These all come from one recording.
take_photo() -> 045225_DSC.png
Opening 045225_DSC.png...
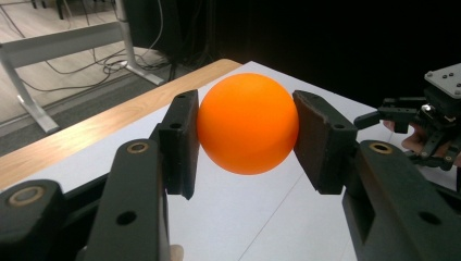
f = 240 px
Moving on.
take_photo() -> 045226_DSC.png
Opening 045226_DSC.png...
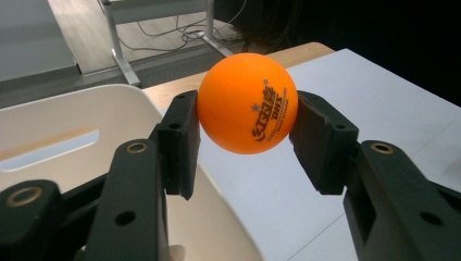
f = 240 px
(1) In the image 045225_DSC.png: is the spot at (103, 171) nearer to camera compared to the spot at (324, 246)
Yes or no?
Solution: No.
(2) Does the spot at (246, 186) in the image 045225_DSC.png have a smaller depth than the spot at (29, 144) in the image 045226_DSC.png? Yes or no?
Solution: No.
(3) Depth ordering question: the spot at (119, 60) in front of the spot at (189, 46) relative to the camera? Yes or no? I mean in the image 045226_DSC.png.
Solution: Yes.
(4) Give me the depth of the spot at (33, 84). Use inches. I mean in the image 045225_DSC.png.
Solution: Roughly 69.0 inches.
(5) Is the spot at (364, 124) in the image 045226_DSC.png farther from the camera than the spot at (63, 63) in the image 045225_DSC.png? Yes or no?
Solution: No.
